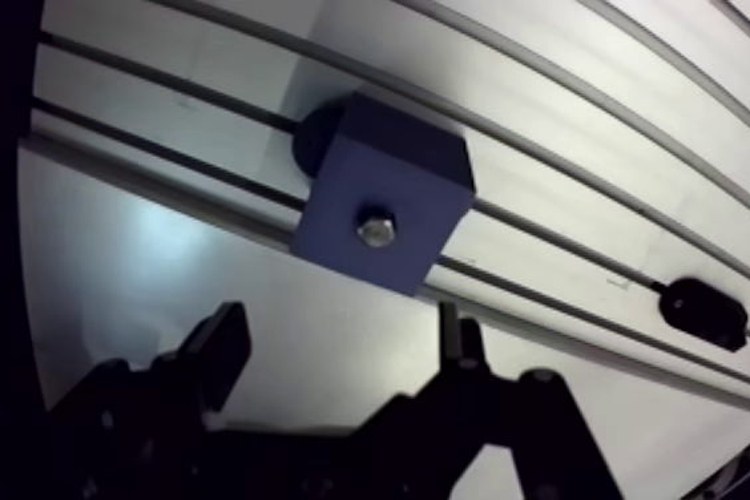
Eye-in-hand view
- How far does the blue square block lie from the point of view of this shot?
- ~0.241m
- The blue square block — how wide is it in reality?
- ~0.073m
